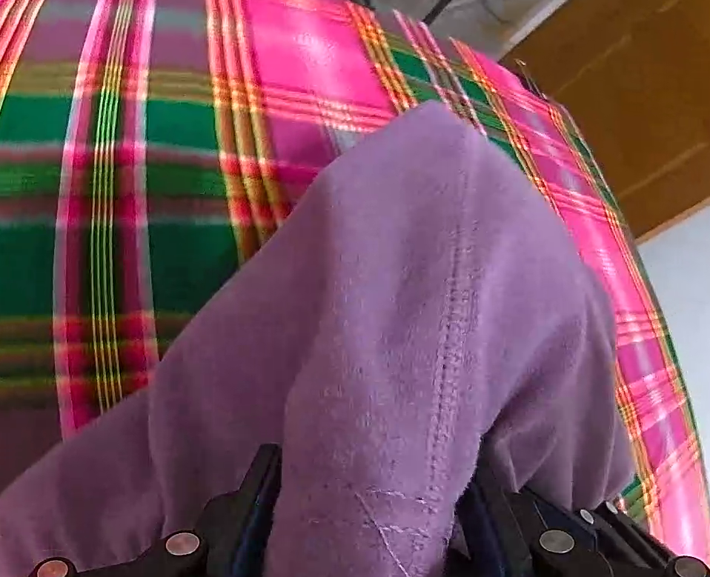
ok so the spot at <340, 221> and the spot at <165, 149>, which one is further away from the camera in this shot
The spot at <165, 149>.
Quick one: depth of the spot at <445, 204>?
About 12.1 centimetres.
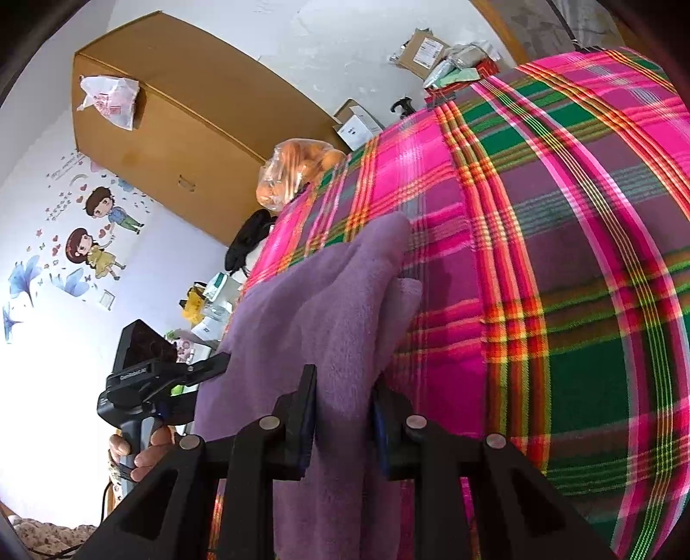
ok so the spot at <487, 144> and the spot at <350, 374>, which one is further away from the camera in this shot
The spot at <487, 144>.
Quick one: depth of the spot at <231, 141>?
About 78.8 centimetres.
